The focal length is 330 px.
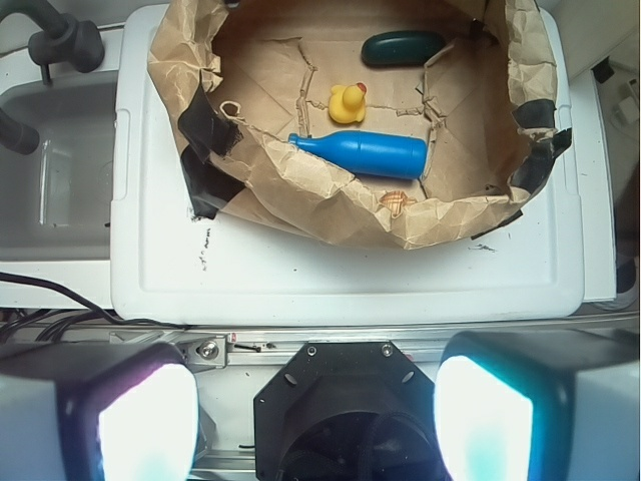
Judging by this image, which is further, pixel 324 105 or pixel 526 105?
pixel 324 105

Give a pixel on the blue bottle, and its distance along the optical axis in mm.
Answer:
(364, 153), 260 mm

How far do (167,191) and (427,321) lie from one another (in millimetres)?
244

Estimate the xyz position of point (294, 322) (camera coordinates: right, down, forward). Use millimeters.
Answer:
(-8, 63, 271)

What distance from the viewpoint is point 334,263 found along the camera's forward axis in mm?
272

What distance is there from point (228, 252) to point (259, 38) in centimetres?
19.6

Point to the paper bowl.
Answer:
(331, 204)

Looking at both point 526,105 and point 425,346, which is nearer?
point 526,105

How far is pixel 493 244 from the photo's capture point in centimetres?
26.4

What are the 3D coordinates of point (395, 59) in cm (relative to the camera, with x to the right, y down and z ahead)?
(7.9, -16.1, 28.0)

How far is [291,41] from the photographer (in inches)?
11.50

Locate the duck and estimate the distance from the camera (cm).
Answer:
(347,101), 26.5 cm

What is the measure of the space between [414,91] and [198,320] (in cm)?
27.1

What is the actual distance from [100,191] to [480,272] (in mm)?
340

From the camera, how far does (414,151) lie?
0.26m

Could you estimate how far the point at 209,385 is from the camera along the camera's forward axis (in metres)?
0.28

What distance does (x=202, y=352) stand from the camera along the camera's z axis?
0.27 metres

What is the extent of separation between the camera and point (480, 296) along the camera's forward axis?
0.26m

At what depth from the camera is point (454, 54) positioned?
0.925 ft
